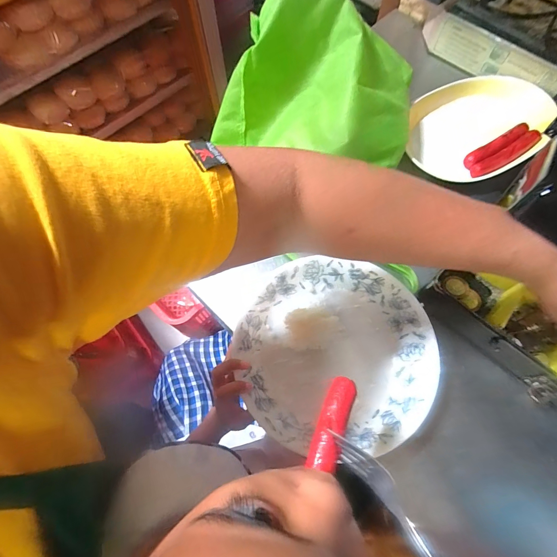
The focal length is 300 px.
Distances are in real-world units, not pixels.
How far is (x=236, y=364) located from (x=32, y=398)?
0.596 feet

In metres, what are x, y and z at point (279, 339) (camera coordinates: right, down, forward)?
(0.001, 0.073, 0.359)

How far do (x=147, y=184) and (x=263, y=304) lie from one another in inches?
8.96

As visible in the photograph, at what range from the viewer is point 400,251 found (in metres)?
0.233

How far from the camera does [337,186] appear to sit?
20.8 cm

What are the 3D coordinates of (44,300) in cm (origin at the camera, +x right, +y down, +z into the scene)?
(-10.4, 1.0, 13.3)

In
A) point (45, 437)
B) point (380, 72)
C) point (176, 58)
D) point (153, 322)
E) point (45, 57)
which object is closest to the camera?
point (45, 437)

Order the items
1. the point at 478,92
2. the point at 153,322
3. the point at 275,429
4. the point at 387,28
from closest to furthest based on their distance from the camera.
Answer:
the point at 275,429 → the point at 478,92 → the point at 387,28 → the point at 153,322

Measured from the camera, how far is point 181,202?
152mm

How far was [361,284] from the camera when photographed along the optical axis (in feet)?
1.192

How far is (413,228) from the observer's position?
218 mm

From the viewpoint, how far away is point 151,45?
78.4 cm

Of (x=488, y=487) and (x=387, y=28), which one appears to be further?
(x=387, y=28)

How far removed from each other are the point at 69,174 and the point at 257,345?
0.260 meters

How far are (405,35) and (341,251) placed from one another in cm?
56.6

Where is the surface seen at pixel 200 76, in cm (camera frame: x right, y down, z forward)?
(-24.2, -62.6, 95.8)

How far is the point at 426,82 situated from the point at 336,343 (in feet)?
1.624

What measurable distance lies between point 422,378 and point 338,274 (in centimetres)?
14.1

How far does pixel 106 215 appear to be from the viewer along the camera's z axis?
0.129 meters

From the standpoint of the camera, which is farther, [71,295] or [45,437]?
[45,437]

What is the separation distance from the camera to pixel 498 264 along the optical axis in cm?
23.1

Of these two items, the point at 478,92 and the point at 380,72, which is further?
the point at 478,92

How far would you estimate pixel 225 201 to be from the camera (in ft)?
0.552
